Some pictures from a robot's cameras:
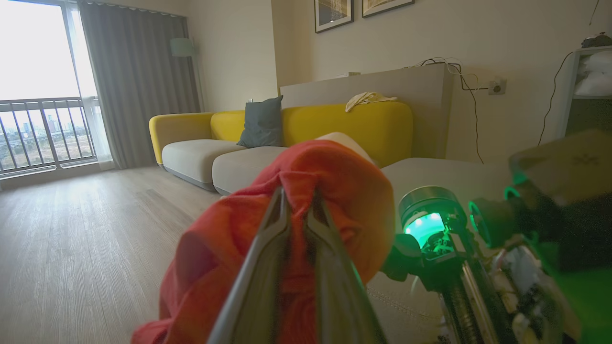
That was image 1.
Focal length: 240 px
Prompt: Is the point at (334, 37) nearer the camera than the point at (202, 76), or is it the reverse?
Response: point at (334, 37)

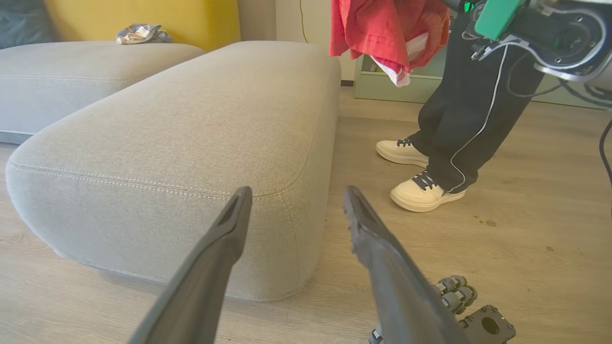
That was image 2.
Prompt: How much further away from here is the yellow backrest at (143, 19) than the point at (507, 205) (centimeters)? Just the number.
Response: 23

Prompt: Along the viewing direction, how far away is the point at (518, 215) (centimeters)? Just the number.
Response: 78

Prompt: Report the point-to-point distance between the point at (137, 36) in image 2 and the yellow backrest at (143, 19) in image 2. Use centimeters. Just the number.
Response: 20

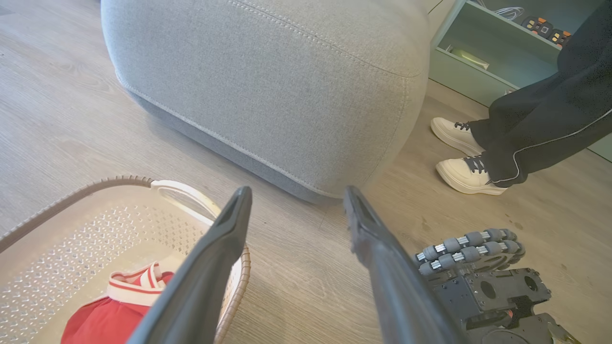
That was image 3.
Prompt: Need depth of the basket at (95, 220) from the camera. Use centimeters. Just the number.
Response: 29

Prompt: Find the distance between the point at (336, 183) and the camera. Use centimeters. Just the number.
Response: 40

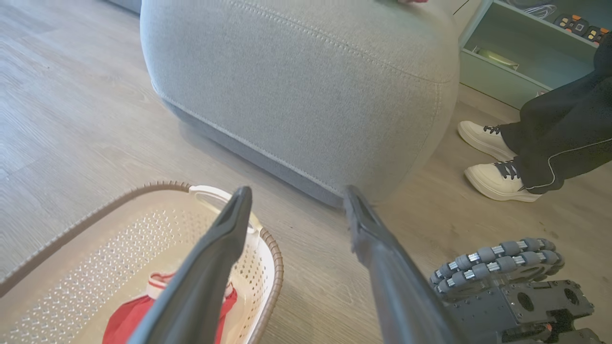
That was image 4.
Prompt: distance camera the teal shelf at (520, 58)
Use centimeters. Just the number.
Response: 129

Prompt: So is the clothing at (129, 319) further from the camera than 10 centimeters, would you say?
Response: yes

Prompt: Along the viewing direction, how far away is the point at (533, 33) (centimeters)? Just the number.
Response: 118

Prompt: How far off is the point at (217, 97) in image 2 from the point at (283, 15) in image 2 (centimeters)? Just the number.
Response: 119

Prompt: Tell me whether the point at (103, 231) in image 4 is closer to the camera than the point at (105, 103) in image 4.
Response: yes

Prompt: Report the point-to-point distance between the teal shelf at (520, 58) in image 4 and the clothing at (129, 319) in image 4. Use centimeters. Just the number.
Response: 196

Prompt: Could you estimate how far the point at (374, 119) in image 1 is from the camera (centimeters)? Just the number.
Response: 136

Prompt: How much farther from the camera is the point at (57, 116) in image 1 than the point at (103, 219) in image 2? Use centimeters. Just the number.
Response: 223

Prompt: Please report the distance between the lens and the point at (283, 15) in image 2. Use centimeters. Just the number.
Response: 139

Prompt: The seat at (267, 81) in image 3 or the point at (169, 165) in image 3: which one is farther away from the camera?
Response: point at (169, 165) in image 3

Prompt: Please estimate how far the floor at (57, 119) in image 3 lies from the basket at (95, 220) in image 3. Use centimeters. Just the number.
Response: 39

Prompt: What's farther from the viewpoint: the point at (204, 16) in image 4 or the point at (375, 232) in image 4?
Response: point at (204, 16) in image 4

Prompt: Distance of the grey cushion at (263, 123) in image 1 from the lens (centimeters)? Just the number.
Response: 188

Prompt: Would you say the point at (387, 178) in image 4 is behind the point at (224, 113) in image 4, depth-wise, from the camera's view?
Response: no

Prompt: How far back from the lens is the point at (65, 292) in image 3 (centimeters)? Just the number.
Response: 28

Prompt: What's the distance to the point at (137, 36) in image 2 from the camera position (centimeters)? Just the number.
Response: 92

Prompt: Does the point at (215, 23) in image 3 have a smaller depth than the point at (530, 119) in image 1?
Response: yes

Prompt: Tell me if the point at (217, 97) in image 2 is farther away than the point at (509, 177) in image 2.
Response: no

